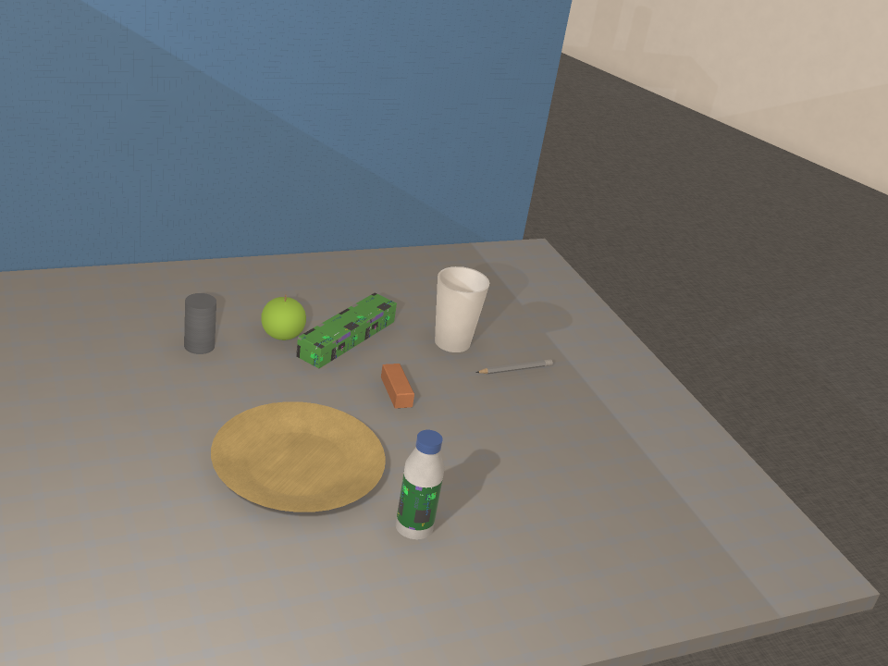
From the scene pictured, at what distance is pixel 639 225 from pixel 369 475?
98.07 inches

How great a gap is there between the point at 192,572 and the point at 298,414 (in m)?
0.306

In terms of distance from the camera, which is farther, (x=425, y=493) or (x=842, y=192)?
(x=842, y=192)

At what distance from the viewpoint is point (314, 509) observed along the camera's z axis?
1.308 meters

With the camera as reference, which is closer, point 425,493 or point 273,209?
point 425,493

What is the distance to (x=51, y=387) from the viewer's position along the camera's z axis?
4.800ft

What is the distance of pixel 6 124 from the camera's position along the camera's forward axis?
166.6cm

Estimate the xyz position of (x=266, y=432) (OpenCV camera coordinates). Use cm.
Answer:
(-23.4, 13.1, 143.8)

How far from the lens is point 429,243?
2090 mm

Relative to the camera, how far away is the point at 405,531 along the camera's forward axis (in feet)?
4.310

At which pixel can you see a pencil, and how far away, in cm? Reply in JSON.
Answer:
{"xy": [516, 366], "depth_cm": 165.8}

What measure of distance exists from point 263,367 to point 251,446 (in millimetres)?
188

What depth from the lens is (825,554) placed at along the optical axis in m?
1.405

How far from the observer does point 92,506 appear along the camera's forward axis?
1.284 meters

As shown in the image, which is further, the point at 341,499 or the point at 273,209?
the point at 273,209

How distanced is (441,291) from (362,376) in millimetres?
175

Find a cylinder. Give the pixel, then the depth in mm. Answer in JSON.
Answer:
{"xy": [200, 323], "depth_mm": 1549}

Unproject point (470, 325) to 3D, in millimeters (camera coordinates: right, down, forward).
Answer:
(40, -12, 1656)

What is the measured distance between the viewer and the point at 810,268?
141.65 inches
